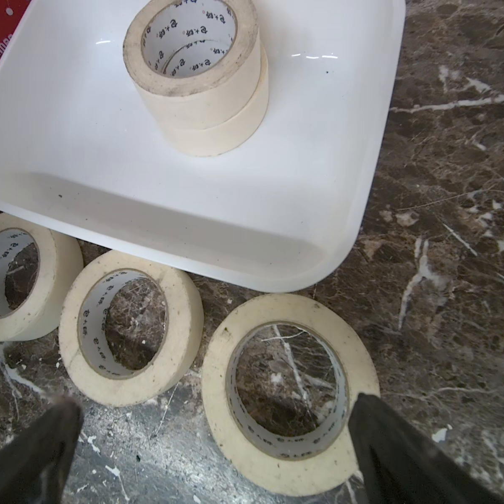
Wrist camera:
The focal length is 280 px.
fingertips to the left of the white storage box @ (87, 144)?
no

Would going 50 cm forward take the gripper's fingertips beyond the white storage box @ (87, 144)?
yes

